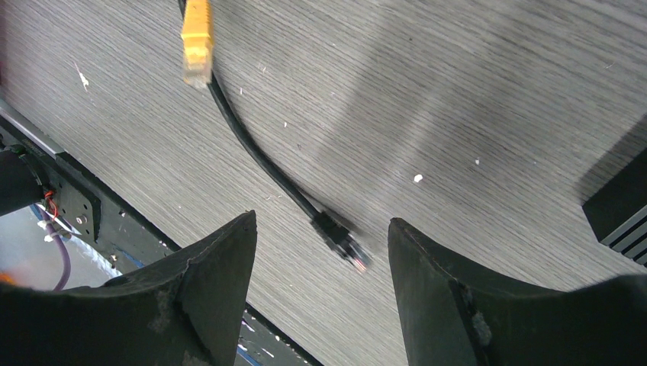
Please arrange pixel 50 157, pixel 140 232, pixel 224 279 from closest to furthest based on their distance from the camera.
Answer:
1. pixel 224 279
2. pixel 140 232
3. pixel 50 157

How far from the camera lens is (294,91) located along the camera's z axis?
0.181m

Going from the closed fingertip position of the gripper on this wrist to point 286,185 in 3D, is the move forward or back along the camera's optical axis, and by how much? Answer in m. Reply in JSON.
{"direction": "forward", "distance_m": 0.058}

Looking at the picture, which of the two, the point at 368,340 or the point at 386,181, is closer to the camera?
the point at 386,181

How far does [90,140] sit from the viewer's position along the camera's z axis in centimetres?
30.3

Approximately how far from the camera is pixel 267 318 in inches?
11.17

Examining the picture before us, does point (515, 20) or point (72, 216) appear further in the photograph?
point (72, 216)

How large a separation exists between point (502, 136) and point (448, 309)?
96 mm

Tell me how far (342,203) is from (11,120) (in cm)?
40.1

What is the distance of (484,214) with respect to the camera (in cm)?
15.9

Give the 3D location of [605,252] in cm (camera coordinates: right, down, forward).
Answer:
(12.1, 3.0, 14.1)

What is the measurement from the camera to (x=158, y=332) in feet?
0.211

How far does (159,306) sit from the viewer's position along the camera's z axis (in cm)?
6.5

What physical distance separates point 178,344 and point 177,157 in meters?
0.204

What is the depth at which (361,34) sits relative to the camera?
152 millimetres

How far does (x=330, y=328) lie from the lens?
0.818 feet

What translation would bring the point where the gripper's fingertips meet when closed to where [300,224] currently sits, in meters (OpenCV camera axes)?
(-0.013, 0.010, 0.070)

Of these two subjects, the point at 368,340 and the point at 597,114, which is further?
the point at 368,340

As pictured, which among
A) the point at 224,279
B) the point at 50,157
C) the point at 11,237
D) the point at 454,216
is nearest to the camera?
the point at 224,279

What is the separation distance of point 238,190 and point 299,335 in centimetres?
13.3

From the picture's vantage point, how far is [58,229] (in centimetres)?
41.9

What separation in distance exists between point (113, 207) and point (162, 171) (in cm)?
10.8

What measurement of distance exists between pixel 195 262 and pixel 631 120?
0.156 meters

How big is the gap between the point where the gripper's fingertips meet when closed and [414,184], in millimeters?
55

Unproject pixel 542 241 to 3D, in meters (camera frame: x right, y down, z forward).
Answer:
(0.101, 0.026, 0.151)

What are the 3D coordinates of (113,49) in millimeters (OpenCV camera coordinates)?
(-154, -98, 237)

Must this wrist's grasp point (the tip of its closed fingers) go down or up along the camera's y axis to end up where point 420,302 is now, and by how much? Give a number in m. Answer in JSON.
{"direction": "down", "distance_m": 0.018}
